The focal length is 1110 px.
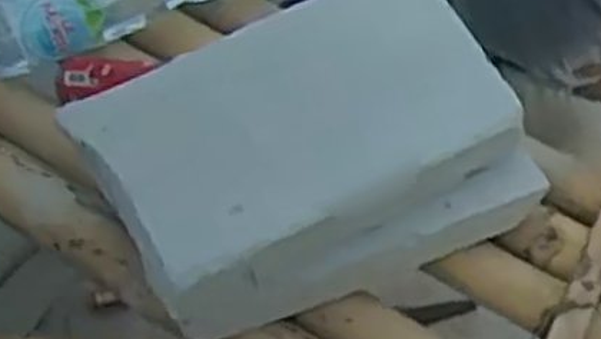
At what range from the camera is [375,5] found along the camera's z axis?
0.992 meters

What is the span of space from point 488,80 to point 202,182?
26.5 centimetres

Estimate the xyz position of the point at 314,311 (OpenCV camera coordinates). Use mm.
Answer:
(13, 129, 1028)

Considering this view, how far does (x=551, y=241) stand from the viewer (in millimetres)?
1074

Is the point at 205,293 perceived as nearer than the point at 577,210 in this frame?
Yes

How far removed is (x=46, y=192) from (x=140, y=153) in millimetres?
238

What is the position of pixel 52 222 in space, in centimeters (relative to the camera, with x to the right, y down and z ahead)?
(-24.4, 5.2, 110.0)

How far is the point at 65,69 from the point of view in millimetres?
1161

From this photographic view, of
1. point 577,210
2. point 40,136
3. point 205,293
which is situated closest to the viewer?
point 205,293

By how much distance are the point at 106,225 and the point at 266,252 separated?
0.241m

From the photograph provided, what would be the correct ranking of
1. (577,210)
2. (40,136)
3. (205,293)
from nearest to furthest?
(205,293)
(577,210)
(40,136)

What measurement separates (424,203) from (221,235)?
0.189m

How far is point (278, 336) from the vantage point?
1.020 meters

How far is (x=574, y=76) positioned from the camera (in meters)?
2.079

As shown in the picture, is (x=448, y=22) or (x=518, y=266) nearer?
(x=448, y=22)

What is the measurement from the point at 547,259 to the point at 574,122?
128.4cm

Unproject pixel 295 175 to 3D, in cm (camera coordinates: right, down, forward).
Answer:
(-0.4, 0.5, 93.1)

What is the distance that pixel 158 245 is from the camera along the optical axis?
0.898 meters

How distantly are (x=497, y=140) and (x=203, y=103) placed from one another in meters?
0.257

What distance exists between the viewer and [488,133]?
3.140 ft

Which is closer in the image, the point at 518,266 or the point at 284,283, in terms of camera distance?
the point at 284,283

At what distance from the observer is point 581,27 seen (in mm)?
1832

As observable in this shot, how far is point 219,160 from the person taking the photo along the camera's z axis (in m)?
0.926
